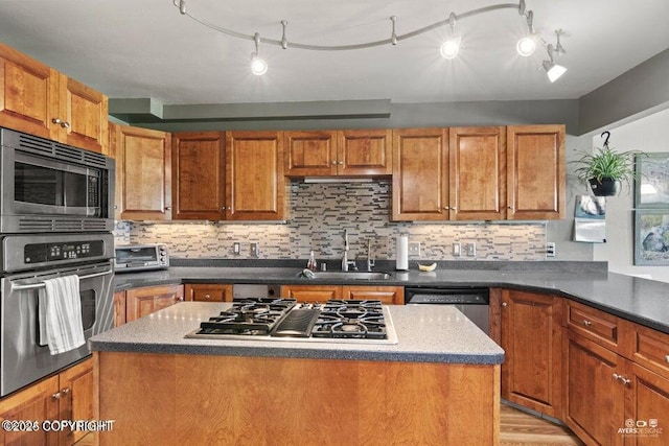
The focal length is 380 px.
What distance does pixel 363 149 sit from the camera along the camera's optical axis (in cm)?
318

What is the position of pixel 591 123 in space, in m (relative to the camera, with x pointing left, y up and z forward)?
(-2.10, 0.81, 3.12)

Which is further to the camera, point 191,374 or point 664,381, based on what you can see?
point 664,381

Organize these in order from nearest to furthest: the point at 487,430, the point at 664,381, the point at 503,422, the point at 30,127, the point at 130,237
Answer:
1. the point at 487,430
2. the point at 664,381
3. the point at 30,127
4. the point at 503,422
5. the point at 130,237

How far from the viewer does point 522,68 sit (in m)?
2.65

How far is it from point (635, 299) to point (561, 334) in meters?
0.49

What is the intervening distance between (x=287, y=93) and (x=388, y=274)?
1732 mm

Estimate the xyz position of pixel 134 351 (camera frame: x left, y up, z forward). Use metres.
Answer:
(0.70, -0.45, 1.33)

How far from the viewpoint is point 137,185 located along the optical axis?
314 centimetres

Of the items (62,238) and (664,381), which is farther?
(62,238)

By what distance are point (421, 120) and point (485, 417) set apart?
271 cm

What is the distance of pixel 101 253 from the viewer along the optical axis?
2334mm

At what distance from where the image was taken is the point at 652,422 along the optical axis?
163 centimetres

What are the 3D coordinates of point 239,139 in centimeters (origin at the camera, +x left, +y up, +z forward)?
(81, 71, 326)

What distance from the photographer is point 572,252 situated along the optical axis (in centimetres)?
329

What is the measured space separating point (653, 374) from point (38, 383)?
2.86m

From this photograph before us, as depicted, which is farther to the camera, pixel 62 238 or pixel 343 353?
pixel 62 238

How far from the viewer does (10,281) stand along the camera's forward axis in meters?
1.76

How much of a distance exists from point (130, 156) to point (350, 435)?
9.20 ft

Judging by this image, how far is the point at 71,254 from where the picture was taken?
6.88ft

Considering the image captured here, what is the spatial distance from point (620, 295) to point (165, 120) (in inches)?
147

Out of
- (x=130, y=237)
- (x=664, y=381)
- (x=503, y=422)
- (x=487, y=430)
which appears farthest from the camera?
(x=130, y=237)

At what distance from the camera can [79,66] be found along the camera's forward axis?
8.71 ft
